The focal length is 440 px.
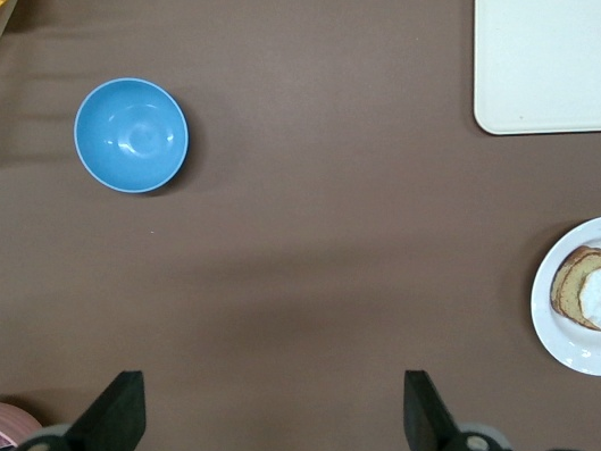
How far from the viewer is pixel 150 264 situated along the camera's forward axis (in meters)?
0.59

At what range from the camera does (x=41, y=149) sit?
57.1 cm

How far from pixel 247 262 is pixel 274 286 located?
49mm

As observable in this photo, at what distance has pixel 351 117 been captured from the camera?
1.864ft

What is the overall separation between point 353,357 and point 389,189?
0.783 feet

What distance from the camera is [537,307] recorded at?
1.922 feet

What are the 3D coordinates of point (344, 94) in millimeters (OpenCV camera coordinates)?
(57, -169, 563)

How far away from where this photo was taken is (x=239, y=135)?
570 mm

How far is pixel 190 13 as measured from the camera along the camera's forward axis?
1.792 ft

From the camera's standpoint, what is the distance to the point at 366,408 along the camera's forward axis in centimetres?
63.0

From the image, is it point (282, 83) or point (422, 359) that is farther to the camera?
point (422, 359)

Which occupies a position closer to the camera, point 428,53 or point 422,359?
point 428,53

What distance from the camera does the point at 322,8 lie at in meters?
0.55

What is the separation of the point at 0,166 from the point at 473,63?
2.071 ft

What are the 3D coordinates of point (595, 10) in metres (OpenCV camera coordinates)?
(0.379, -0.275, 0.549)

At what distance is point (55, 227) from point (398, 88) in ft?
1.60

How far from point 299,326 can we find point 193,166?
0.851 feet

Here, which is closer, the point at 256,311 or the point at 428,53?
the point at 428,53

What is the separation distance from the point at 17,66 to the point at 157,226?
26.9 centimetres

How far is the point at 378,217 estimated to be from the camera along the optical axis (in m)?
0.59

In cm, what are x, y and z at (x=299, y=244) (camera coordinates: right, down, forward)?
(-0.1, 2.6, 59.3)
